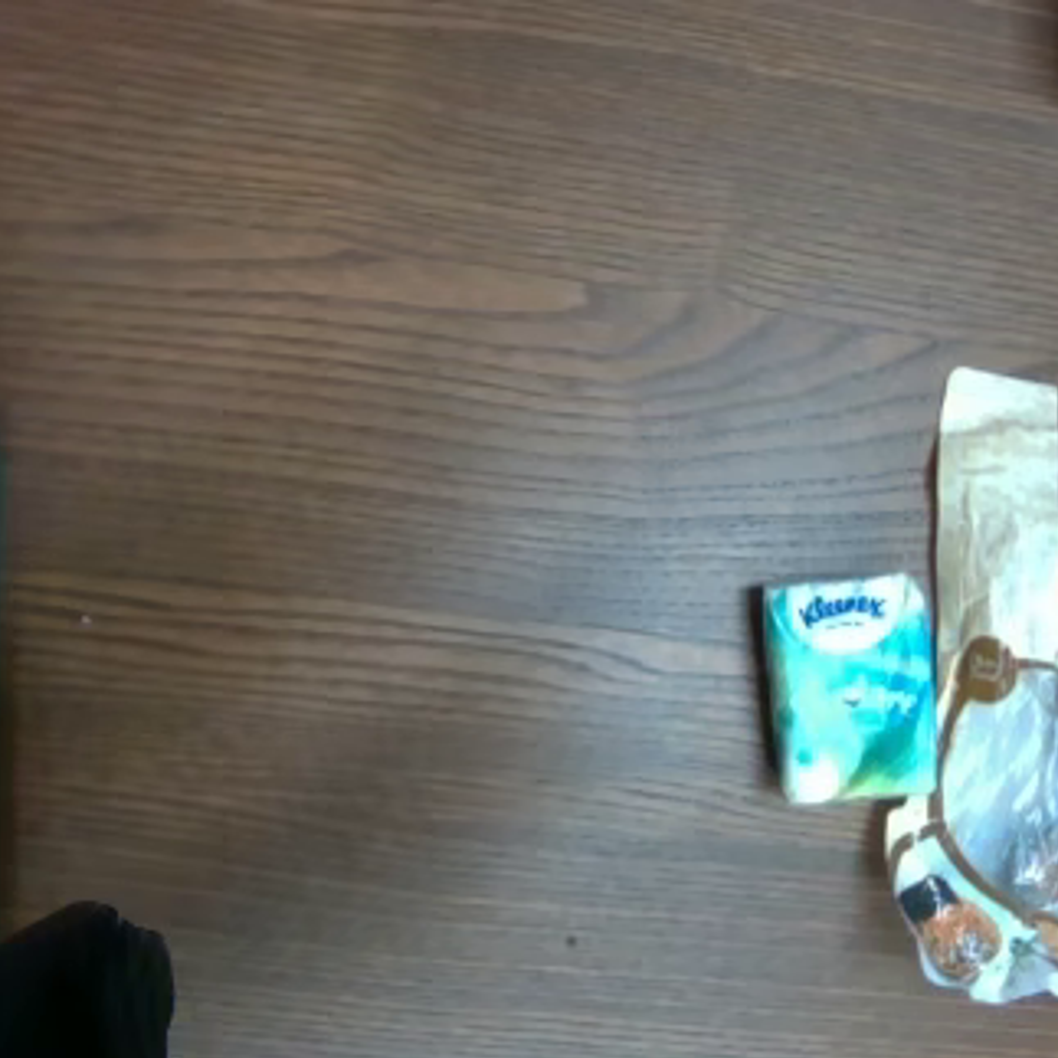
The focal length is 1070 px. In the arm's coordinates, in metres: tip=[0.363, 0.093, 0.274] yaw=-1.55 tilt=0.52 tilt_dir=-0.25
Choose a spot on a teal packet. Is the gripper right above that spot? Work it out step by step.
Teal packet: at (850, 627)
Where the gripper would land: (521, 723)
Offset right in the picture ≈ 0.109 m
Offset up in the picture ≈ 0.035 m
Picture right, in the arm's axes = (cos(yaw), sin(yaw)) = (cos(-1.55), sin(-1.55)) = (0.021, -1.000)
Picture up, in the arm's axes = (-sin(yaw), cos(yaw)) = (1.000, 0.021)
Move = offset right * picture right + offset up * picture up = 0.109 * (0.021, -1.000) + 0.035 * (1.000, 0.021) = (0.037, -0.108) m
Target = tip + move = (0.363, 0.093) + (0.037, -0.108) = (0.400, -0.015) m
Distance to move = sqrt(0.037^2 + (-0.108)^2) = 0.114 m
Lined up (within 0.02 m)? 0.114 >= 0.02, so no
